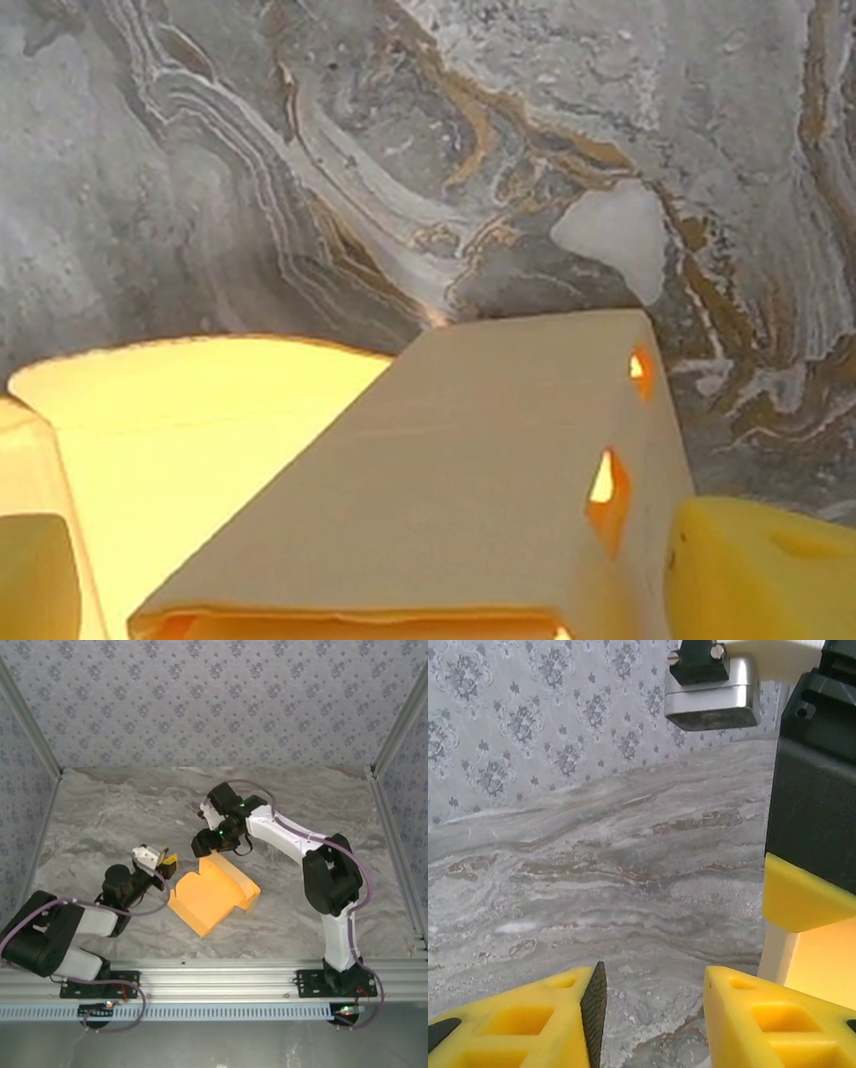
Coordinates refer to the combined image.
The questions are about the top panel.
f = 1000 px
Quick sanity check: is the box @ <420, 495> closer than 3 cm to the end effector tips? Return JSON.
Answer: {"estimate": true}
